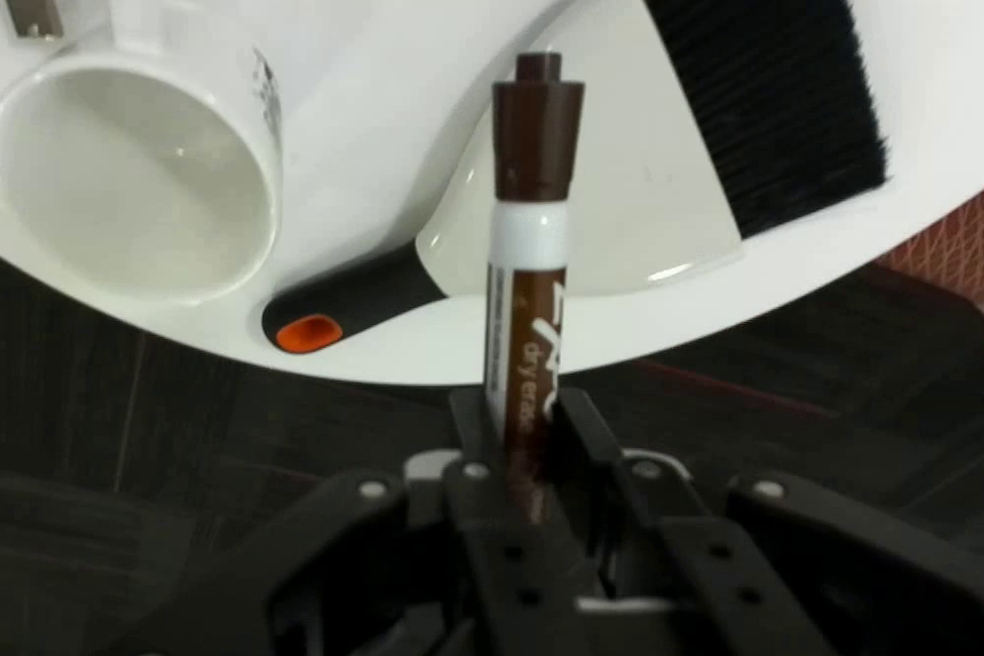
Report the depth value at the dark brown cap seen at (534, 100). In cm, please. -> 15 cm.
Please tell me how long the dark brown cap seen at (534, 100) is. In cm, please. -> 3 cm.
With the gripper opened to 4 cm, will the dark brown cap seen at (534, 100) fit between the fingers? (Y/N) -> Y.
